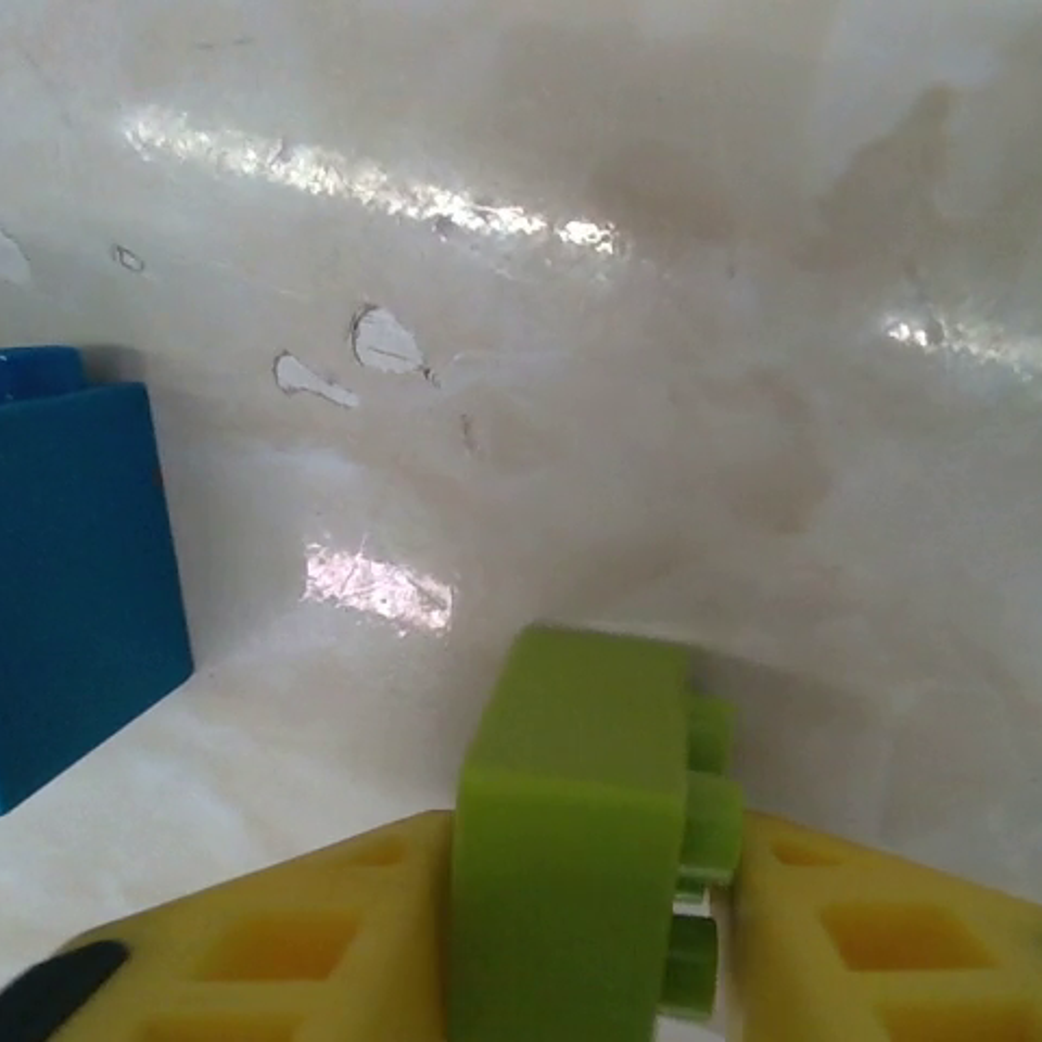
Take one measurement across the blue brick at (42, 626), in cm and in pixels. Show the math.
Physical size ≈ 4.6 cm
Opposite edges: (42, 350), (42, 784)
Size in the image = 784 - 350 = 434 px
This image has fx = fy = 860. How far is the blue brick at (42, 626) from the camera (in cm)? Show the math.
Distance from the camera = focal length * physical size / size in the image = 860 * 4.6 / 434 = 9.1 cm
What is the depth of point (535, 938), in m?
0.077
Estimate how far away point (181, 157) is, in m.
0.092
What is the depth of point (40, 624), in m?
0.086
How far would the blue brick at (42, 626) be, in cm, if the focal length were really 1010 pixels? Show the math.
Distance from the camera = focal length * physical size / size in the image = 1010 * 4.6 / 434 = 10.7 cm
